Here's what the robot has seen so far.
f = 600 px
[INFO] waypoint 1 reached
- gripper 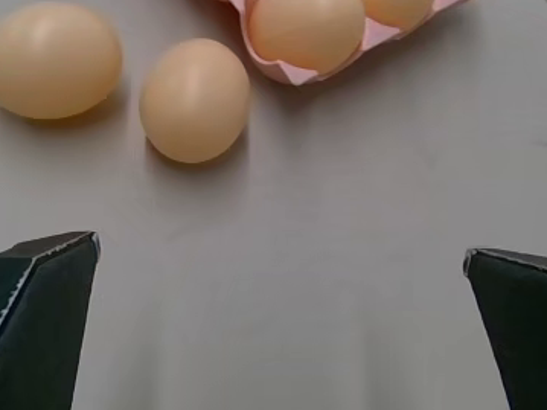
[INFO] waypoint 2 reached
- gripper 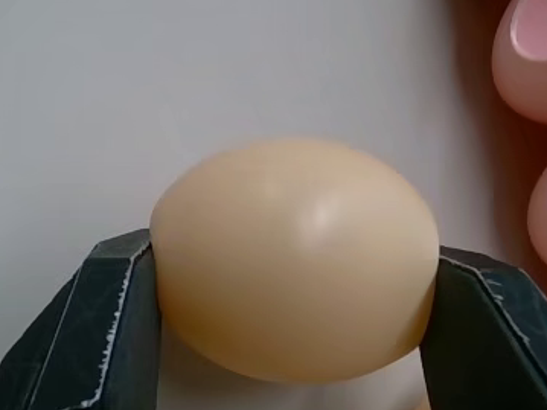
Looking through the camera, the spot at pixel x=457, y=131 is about 174 mm away.
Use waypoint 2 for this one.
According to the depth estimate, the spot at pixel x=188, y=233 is 84 mm from the camera.
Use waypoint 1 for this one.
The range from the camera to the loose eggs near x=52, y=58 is 199 mm.
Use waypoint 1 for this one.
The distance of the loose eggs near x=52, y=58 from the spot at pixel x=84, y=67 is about 11 mm.
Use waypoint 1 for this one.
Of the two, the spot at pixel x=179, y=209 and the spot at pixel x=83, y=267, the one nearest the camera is the spot at pixel x=83, y=267.
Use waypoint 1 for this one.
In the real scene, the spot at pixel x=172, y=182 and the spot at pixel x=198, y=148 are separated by 20 mm, point to point.
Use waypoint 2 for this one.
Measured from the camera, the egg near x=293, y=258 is 80 mm away.
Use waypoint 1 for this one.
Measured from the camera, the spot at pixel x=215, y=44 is 223 mm away.
